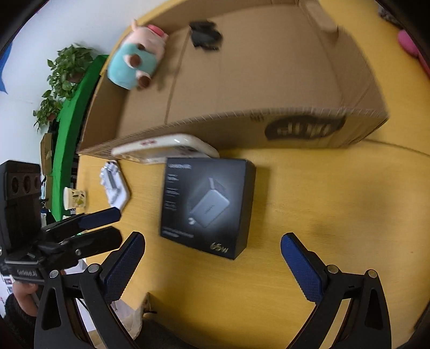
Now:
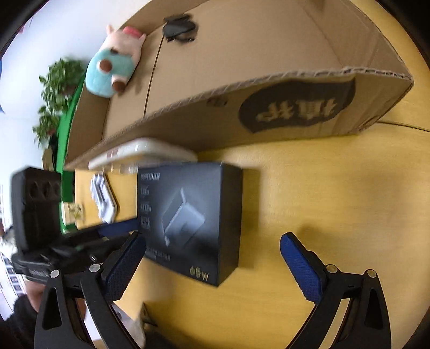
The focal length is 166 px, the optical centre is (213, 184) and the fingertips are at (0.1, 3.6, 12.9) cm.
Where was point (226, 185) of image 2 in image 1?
[247, 179]
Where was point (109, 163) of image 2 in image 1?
[133, 152]
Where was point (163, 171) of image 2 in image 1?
[194, 163]
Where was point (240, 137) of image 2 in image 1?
[258, 142]
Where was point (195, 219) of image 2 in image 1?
[221, 203]
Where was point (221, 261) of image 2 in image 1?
[238, 240]
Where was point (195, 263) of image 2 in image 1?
[216, 239]
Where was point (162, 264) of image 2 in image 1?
[183, 242]
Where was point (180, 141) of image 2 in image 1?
[207, 140]
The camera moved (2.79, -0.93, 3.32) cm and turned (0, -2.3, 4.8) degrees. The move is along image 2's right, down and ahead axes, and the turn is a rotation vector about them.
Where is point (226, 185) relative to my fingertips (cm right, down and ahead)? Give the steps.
Same point in image 1: (247, 179)
Lens distortion: small
With the camera's turn undone = (247, 179) rotated by (0, 2.3, -4.8) degrees = (253, 176)
Disparity in x = 253 - 226 = 27 px
Pixels from centre = 253 - 213 = 40 px
Depth = (focal length · move right - pixels from centre · move ahead) / disparity = (166 · 2.79 - 40 · 3.32) / 27 = (463.14 - 132.8) / 27 = 330.34 / 27 = 12.2 cm
Right of the camera = (x - centre x) · depth / focal length = (226 - 213) · 12.2 / 166 = 1.0 cm
Down from the camera = (y - centre y) · depth / focal length = (185 - 184) · 12.2 / 166 = 0.1 cm
From the fingertips = (right, down, depth) - fingertips = (1.0, 0.1, 12.2) - (0.1, 3.6, 12.9) = (0.9, -3.5, -0.7) cm
Would the fingertips close on that exact spot? no
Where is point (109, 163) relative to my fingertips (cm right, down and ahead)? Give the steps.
Same point in image 1: (133, 152)
Lens distortion: too large to triangulate
Depth by eye ≈ 14.9 cm
Right of the camera ≈ -10.9 cm
Down from the camera ≈ -2.2 cm
From the fingertips = (right, down, depth) - fingertips = (-10.9, -2.2, 14.9) - (0.1, 3.6, 12.9) = (-11.0, -5.8, 2.0) cm
Would the fingertips close on that exact spot? no
